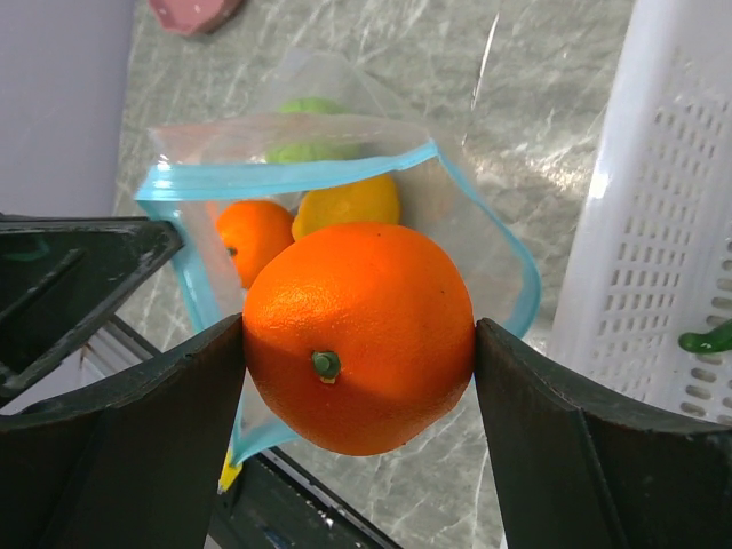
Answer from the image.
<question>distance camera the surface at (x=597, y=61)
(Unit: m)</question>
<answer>0.257 meters</answer>
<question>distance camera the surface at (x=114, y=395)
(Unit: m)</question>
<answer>0.081 meters</answer>
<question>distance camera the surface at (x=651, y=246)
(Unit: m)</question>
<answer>0.189 meters</answer>
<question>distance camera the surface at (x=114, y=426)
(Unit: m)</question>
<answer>0.073 meters</answer>
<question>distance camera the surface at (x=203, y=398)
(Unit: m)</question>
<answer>0.108 meters</answer>
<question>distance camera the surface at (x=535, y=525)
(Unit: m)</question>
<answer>0.088 meters</answer>
